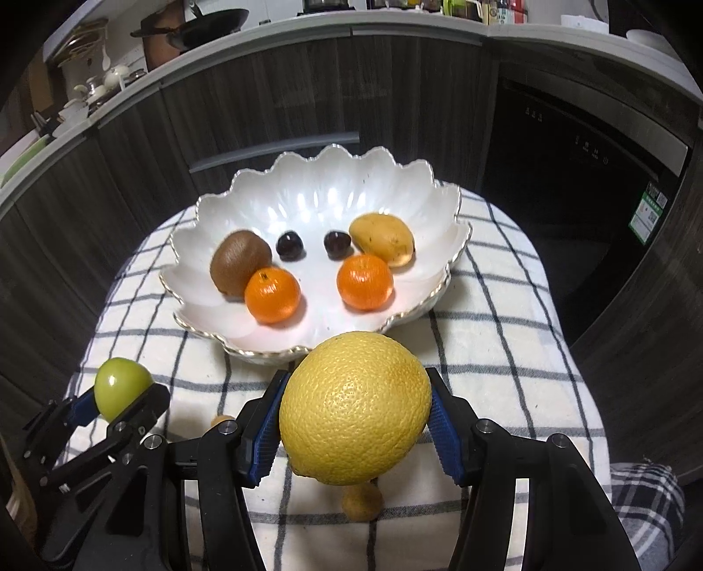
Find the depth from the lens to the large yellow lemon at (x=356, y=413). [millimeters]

79

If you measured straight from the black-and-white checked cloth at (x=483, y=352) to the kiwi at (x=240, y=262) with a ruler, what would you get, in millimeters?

221

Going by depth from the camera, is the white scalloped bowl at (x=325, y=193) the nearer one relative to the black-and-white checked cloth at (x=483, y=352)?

No

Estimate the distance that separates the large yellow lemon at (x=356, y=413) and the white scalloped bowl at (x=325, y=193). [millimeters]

303

